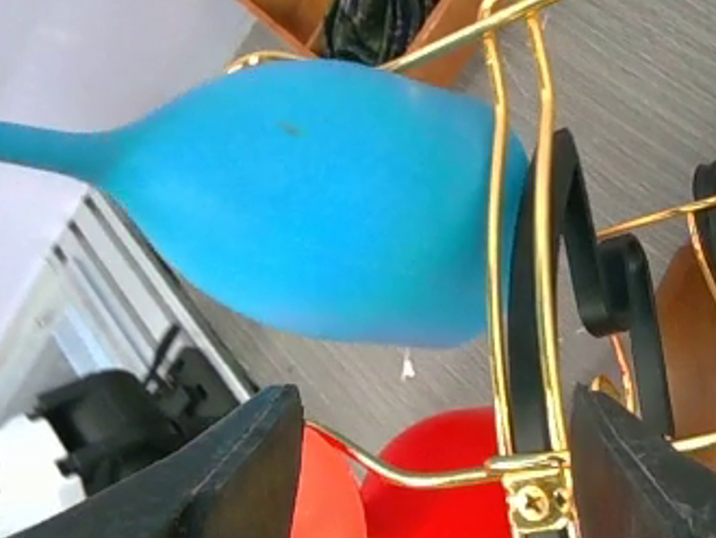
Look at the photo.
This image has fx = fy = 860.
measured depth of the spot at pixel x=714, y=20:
0.481 m
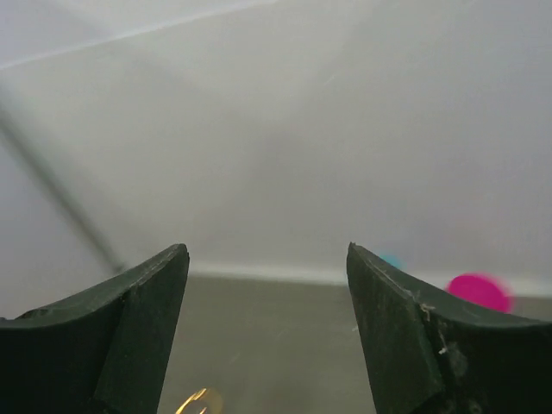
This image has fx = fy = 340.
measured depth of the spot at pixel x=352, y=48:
0.469 m
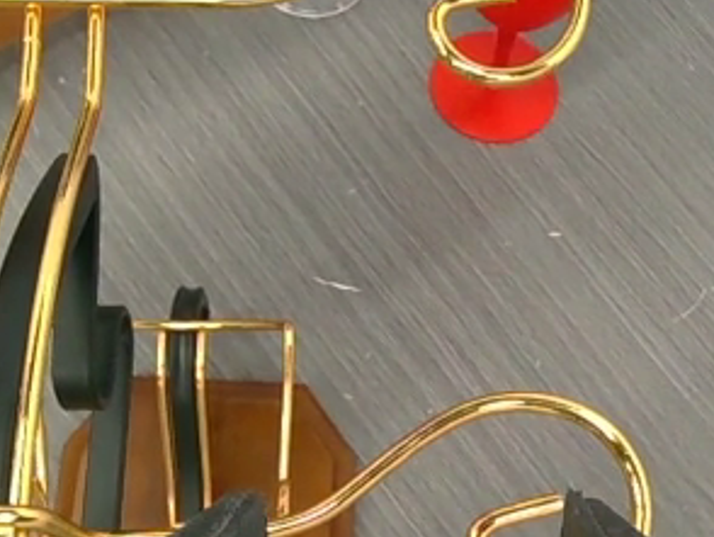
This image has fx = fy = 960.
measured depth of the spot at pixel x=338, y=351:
0.490 m
